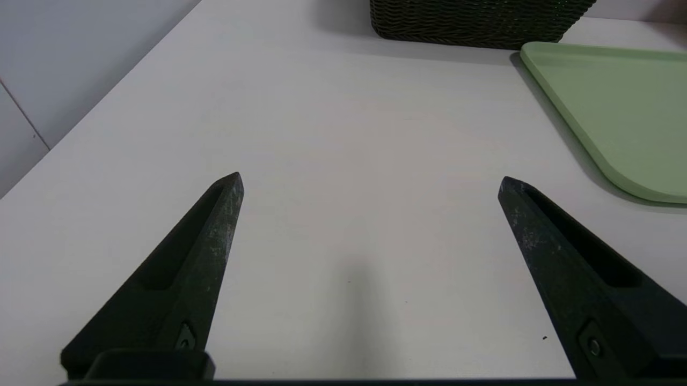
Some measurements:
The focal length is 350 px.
### Need to know the nearer one: the spot at 299,208 or the tray seen at 618,106.
The spot at 299,208.

### In this photo, does the spot at 238,54 lie less than 20 cm from the point the shot was taken from? Write 1 for yes and 0 for no.
0

### Give me the depth of the spot at 83,258. Round it.
20 cm.

